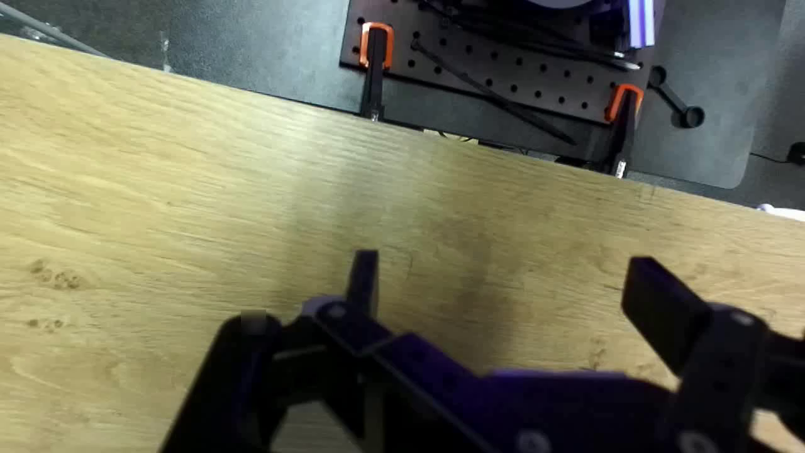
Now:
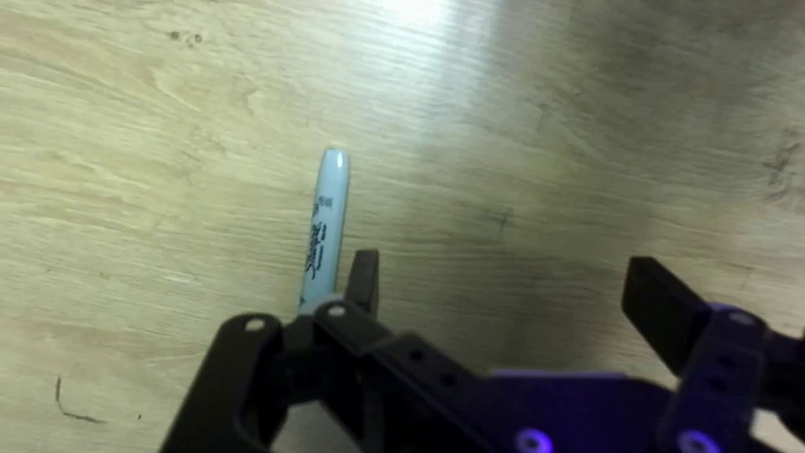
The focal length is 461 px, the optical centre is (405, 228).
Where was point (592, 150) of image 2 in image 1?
hidden
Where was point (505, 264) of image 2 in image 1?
out of view
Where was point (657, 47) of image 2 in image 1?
[480, 289]
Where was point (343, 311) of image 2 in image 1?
on the gripper
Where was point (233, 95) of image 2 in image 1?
[95, 370]
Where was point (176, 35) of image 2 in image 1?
[33, 324]
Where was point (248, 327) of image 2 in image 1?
on the gripper
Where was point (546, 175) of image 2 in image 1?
hidden
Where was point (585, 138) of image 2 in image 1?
hidden
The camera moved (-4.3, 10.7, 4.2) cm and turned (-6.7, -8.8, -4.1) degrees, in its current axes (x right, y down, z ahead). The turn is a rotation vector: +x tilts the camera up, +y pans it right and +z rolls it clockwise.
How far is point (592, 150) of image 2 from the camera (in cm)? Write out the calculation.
Same point in image 1: hidden, so can't triangulate
Estimated depth ≈ 25.9 cm
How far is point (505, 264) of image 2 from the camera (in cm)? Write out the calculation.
Same point in image 1: out of view, so can't triangulate
Estimated depth ≈ 27.3 cm
